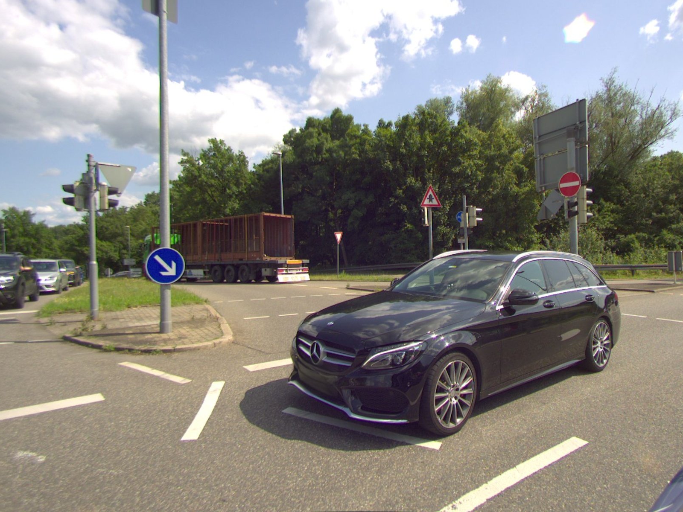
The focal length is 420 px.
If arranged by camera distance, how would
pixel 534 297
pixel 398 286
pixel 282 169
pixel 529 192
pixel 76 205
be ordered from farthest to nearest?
pixel 282 169 → pixel 529 192 → pixel 76 205 → pixel 398 286 → pixel 534 297

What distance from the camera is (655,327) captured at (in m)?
7.51

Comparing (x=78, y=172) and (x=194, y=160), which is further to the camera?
(x=194, y=160)

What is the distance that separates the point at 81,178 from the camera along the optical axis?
9683mm

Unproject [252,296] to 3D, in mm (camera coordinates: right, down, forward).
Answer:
(-2961, 1322, 14460)

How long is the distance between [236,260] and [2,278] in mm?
13372

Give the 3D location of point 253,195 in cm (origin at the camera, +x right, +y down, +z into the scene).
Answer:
(-771, -518, 3773)

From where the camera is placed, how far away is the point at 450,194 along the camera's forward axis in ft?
100

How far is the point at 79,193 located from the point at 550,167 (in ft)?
44.5

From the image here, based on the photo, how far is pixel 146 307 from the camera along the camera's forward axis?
38.9 feet

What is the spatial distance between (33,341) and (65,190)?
332 centimetres

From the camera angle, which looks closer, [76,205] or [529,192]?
[76,205]

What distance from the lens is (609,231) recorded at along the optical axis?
36.5m

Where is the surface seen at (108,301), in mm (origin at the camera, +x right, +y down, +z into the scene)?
(-6301, 1179, 11829)

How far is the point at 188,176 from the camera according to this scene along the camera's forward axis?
34134 mm

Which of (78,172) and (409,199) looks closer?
(78,172)

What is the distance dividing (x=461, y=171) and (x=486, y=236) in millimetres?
7871

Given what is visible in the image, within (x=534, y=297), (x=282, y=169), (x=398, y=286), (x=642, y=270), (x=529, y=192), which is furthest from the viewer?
(x=282, y=169)

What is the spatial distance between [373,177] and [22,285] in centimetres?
2211

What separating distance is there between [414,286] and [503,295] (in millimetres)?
1409

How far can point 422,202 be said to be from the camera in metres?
14.3

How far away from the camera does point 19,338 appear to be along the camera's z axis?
779 cm

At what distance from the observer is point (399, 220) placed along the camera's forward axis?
119 ft
